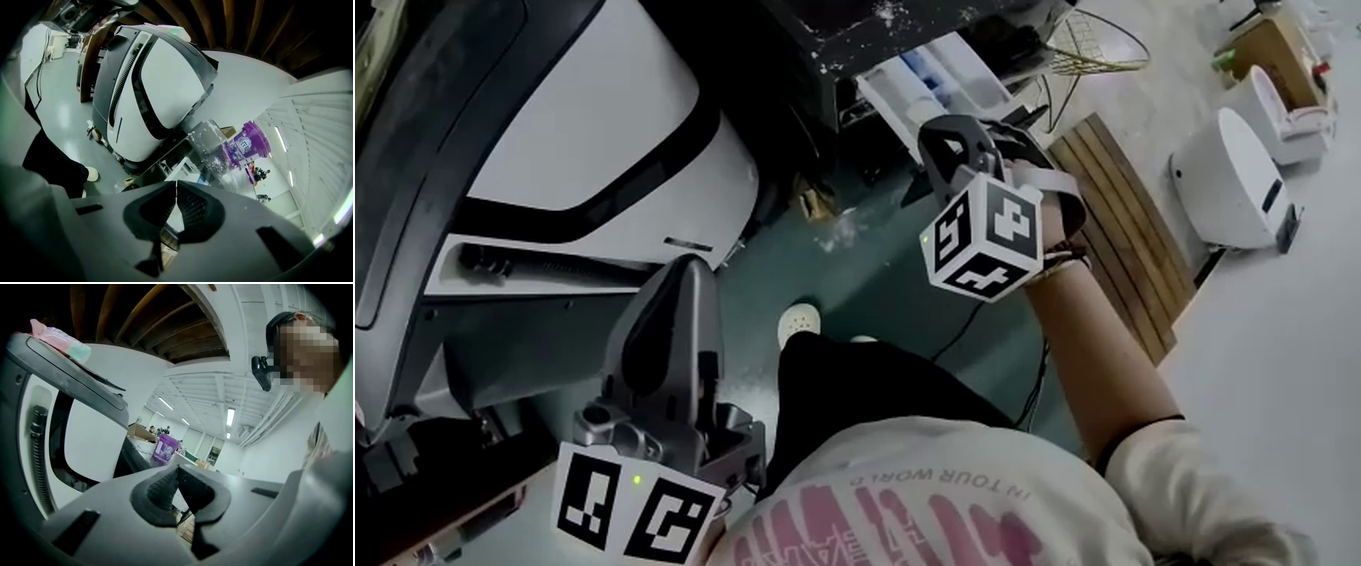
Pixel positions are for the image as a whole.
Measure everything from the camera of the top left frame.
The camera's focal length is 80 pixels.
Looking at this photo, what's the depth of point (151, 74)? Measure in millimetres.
That's 275 millimetres.
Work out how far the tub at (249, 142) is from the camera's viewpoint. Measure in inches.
9.8 inches from the camera.
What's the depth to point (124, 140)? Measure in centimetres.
Somewhere near 49.5 centimetres.
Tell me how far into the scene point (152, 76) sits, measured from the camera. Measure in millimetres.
I'd estimate 278 millimetres.
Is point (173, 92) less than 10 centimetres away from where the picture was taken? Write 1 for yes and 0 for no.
0
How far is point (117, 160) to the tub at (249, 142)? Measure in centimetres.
approx 101.4 centimetres
